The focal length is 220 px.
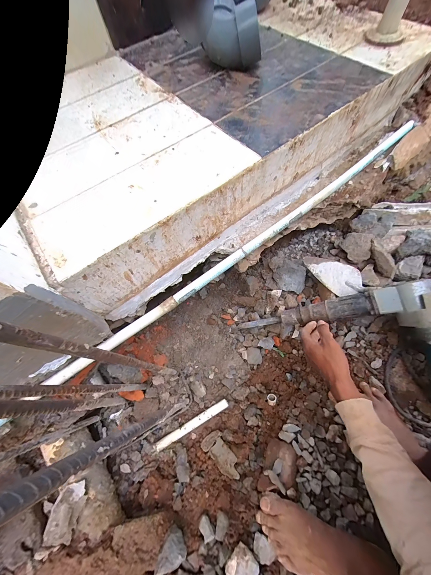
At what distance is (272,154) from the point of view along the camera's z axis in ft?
1.336

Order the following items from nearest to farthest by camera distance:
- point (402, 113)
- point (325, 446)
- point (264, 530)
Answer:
point (264, 530) < point (325, 446) < point (402, 113)

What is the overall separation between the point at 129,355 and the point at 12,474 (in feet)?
0.987

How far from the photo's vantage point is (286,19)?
0.684 meters

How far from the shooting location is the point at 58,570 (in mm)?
377

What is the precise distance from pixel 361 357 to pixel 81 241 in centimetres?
64.0

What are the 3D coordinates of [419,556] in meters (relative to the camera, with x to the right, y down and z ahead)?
(0.220, 0.291, 0.233)

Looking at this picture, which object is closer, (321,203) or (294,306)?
(321,203)

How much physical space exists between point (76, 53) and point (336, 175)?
2.586ft

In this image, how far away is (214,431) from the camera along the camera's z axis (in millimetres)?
544

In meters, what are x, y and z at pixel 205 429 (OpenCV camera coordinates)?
(-0.026, 0.370, 0.562)

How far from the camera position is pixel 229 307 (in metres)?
0.691

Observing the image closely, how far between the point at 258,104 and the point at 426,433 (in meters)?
0.769

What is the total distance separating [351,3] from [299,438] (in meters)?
1.318

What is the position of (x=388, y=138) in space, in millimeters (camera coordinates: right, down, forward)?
(488, -420, 608)

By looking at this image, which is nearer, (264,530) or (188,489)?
(264,530)

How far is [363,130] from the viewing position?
1.904ft

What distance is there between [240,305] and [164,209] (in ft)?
1.331

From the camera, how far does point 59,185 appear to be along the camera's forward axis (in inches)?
15.94

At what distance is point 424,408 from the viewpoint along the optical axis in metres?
0.447

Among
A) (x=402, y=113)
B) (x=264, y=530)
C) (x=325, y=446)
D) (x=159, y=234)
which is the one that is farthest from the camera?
(x=402, y=113)

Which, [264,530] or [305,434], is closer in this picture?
[264,530]

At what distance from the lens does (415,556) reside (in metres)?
0.236
